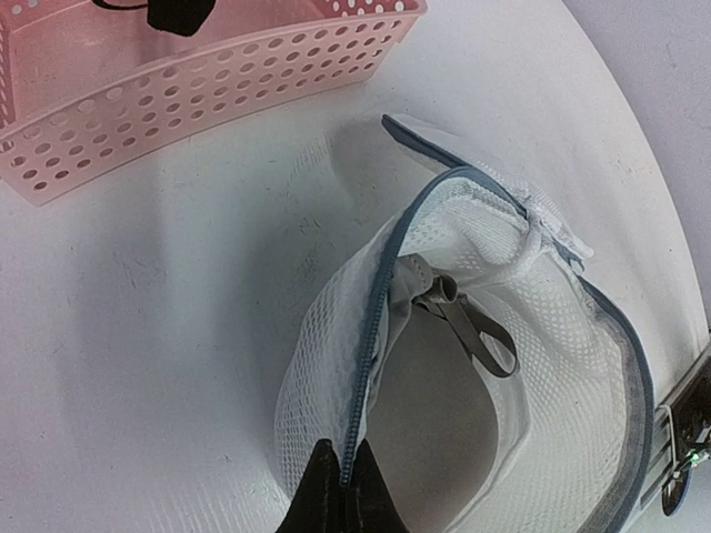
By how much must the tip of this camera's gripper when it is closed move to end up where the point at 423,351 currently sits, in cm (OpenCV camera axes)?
(4.5, -0.1, 11.6)

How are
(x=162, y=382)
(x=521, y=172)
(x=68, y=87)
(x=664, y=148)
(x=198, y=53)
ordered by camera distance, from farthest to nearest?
(x=664, y=148) → (x=521, y=172) → (x=68, y=87) → (x=162, y=382) → (x=198, y=53)

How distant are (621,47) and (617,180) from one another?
34.2cm

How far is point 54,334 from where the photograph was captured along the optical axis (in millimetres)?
168

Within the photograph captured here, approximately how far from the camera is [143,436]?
0.170 meters

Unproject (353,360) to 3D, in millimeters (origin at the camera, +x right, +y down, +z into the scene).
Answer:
(2, 23, 85)

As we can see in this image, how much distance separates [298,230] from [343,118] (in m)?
0.097

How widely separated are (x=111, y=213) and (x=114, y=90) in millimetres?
82

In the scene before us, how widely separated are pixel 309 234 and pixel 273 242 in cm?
2.3

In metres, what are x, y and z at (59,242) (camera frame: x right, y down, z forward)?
(-0.170, -0.011, 0.181)

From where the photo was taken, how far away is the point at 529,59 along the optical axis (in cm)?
39.0

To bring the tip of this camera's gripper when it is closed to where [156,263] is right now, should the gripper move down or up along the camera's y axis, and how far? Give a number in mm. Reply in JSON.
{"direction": "up", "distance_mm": 51}

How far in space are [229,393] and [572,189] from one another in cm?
36.0

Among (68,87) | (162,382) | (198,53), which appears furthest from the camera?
(68,87)

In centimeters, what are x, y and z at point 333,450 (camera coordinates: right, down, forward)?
(-0.3, 4.4, 8.0)

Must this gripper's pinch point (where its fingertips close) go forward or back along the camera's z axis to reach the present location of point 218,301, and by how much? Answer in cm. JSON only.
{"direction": "forward", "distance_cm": 11.2}

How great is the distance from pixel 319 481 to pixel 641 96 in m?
0.735

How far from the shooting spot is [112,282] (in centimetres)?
18.7

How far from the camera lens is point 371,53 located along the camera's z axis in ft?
0.794

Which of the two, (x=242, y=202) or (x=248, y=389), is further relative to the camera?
(x=242, y=202)

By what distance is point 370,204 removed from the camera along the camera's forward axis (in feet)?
0.828

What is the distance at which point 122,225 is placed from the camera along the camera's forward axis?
19.7cm

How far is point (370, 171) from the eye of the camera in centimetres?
26.1

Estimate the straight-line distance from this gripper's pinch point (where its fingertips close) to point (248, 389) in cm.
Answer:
11.8

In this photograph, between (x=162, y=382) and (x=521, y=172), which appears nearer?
(x=162, y=382)

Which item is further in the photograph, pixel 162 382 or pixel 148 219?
pixel 148 219

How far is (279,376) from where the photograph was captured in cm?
20.4
